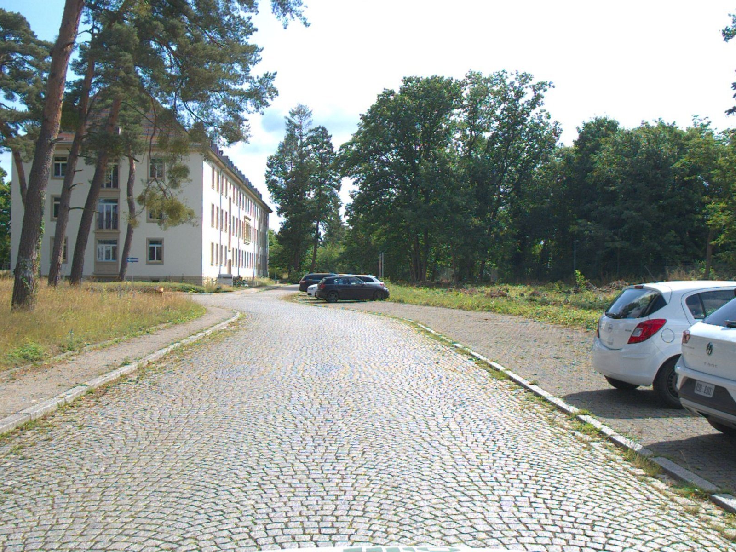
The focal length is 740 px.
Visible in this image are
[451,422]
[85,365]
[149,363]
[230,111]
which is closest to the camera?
[451,422]

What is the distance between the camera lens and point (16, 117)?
47.2m

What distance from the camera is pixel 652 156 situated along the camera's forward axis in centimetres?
7265

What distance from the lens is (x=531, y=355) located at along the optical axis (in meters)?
15.0

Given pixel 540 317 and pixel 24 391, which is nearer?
pixel 24 391

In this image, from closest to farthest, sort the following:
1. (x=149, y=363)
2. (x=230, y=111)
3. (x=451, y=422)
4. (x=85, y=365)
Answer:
1. (x=451, y=422)
2. (x=85, y=365)
3. (x=149, y=363)
4. (x=230, y=111)

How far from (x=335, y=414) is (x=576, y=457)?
2.85 metres

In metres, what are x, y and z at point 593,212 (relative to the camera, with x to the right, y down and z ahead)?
(24.06, -6.51, 79.54)

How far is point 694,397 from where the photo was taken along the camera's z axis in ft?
22.6

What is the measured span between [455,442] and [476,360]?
728cm

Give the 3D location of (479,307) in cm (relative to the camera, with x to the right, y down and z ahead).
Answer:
(503, 134, 3374)

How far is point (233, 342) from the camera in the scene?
56.4ft

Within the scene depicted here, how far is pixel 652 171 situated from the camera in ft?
235

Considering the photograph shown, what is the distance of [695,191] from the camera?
240 feet

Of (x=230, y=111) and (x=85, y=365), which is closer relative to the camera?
(x=85, y=365)

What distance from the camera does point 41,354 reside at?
11.9m

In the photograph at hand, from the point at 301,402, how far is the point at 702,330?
4.59m

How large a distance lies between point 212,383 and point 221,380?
0.47 metres

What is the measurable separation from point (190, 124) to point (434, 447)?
30.8 metres

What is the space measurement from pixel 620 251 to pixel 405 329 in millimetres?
63462

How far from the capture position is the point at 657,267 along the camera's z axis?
7732cm

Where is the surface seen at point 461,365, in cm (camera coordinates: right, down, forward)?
(171, 155, 1365)
